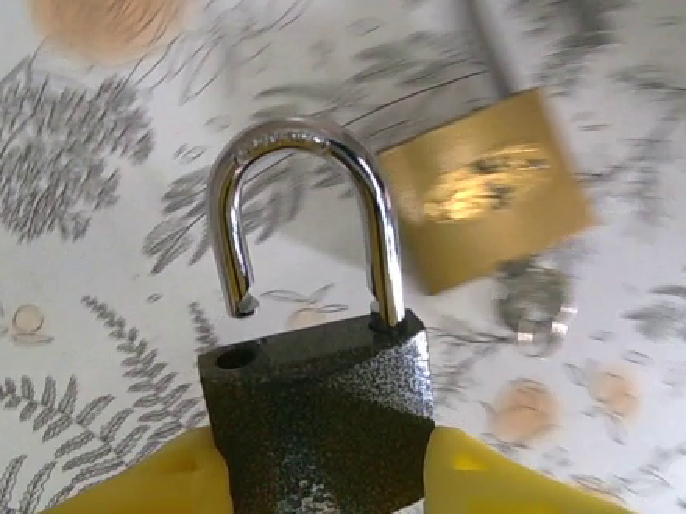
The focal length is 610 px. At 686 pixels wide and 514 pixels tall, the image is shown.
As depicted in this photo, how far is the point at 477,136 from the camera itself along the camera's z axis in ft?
0.492

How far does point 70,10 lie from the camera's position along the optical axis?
0.155 meters

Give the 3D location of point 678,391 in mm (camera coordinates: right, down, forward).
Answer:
(96, 39, 176)

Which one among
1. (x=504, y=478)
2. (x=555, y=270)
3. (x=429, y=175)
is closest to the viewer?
(x=504, y=478)

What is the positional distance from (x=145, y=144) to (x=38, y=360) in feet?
0.210

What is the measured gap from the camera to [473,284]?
16.9 centimetres

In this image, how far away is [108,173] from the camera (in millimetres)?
158

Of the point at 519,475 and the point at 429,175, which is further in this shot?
the point at 429,175

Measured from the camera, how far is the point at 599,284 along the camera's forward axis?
0.567ft

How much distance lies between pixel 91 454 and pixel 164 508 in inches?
4.04

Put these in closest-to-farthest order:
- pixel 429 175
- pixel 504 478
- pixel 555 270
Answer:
pixel 504 478 < pixel 429 175 < pixel 555 270

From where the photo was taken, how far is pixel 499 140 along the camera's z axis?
0.495ft

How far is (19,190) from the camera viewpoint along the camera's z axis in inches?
6.12

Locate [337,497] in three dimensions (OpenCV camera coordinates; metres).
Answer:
(-0.001, 0.034, 0.085)

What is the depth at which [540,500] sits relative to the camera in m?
0.070

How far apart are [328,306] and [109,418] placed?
65 mm

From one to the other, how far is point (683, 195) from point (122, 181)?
0.156 meters

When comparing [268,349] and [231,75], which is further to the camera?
[231,75]

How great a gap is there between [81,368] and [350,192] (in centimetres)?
8.5

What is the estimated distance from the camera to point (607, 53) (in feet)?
0.561

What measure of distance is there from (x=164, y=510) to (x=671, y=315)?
0.510ft

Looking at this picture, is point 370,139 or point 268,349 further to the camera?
point 370,139

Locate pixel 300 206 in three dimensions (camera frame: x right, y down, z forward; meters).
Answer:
(-0.012, -0.014, 0.163)
